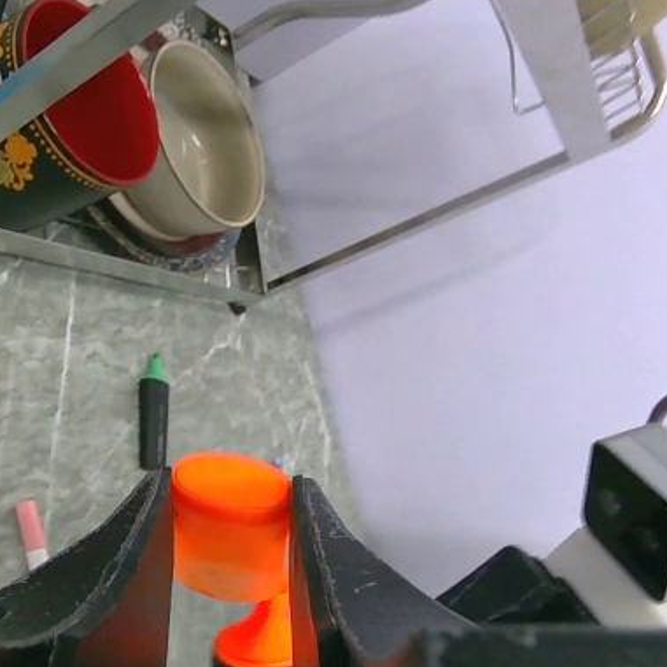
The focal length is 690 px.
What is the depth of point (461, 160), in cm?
80.5
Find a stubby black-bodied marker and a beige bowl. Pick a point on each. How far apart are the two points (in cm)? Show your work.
Stubby black-bodied marker: at (153, 386), depth ~ 54.6 cm
Beige bowl: at (226, 151), depth ~ 59.5 cm
Gap in the image plane ~ 21.3 cm
Depth gap = 59.5 - 54.6 = 4.9 cm
Distance = sqrt(gap in the image plane**2 + depth gap**2) = sqrt(21.3**2 + 4.9**2) = 21.9 cm
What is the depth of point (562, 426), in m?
0.76
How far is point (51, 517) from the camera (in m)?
0.45
